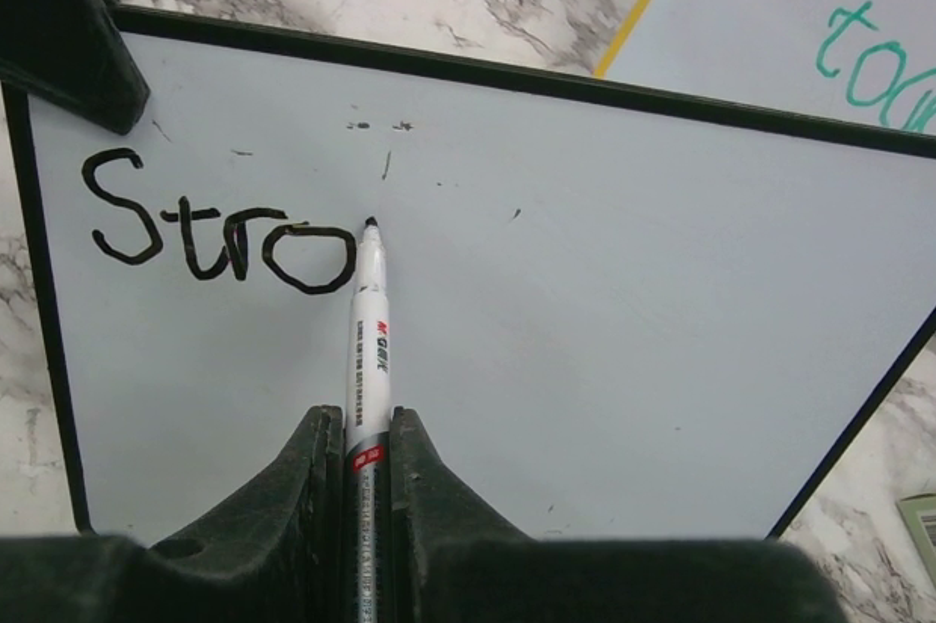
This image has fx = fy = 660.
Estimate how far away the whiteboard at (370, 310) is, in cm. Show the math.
Real size ≈ 30.2 cm
Opposite edges: (33, 259), (885, 389)
Apparent size = sqrt((885 - 33)^2 + (389 - 259)^2) = 862 px
Distance = focal length * real size / apparent size = 660 * 30.2 / 862 = 23.1 cm
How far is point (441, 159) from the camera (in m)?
0.188
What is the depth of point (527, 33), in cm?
43.0
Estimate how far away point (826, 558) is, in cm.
35.3
